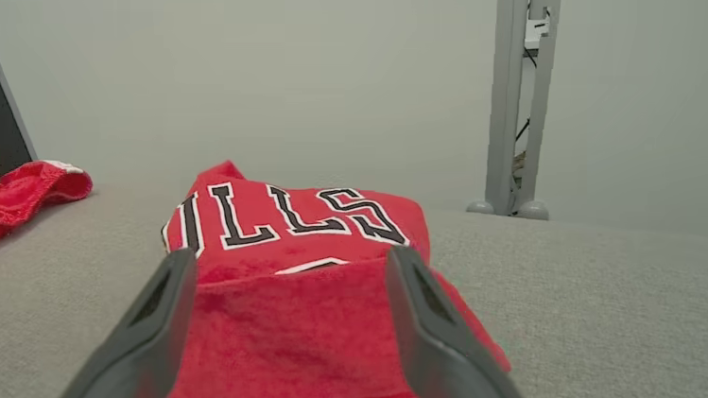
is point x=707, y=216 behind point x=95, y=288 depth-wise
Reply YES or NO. YES
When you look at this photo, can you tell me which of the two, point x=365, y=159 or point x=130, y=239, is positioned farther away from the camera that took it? point x=365, y=159
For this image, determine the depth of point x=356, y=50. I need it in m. 0.668 metres
